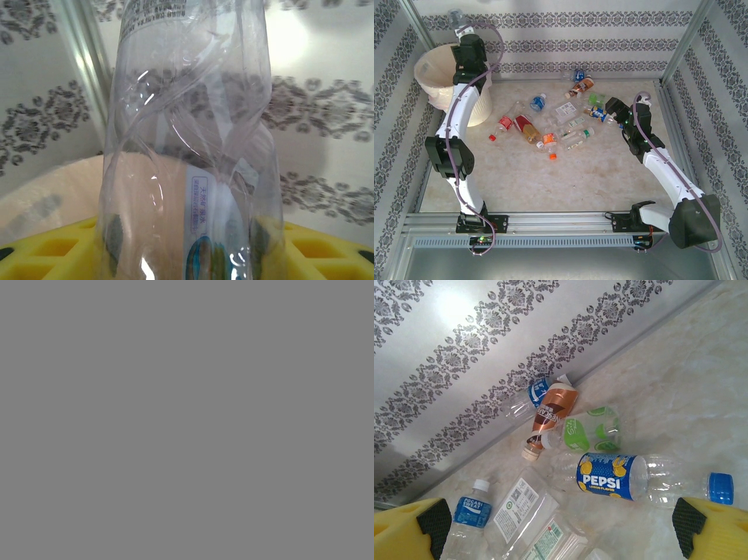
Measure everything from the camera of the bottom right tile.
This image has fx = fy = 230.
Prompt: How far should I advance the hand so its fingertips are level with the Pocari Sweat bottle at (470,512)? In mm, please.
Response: 246

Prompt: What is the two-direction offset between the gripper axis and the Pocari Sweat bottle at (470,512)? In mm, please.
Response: 170 to the left, then 268 down

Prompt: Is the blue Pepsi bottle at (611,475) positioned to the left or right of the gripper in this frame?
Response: right

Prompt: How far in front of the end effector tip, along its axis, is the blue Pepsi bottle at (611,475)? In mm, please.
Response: 155

